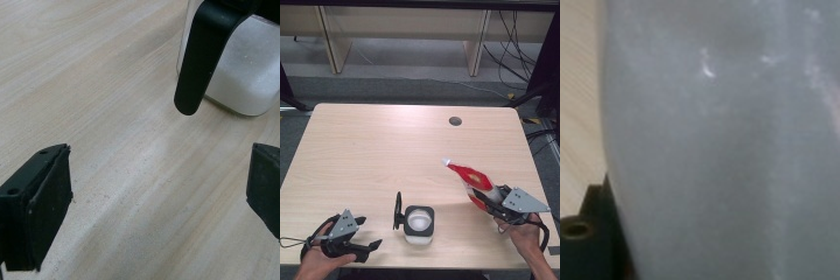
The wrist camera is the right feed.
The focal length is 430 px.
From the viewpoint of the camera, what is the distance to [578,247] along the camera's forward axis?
0.073 metres

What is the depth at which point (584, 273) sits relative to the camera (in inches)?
2.65

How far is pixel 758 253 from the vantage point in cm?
5.9

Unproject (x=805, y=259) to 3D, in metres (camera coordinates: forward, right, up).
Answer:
(0.061, 0.014, -0.017)

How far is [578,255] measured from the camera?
72 millimetres

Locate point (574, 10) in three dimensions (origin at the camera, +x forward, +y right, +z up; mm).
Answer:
(529, -161, 165)

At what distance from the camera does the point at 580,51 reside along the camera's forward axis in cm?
42.4

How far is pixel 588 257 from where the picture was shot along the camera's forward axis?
7.1cm

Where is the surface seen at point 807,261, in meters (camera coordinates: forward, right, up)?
(0.061, 0.015, -0.017)

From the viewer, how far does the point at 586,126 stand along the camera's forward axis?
0.312 m

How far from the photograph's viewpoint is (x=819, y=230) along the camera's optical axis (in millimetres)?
61

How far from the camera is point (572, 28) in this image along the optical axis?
474 mm
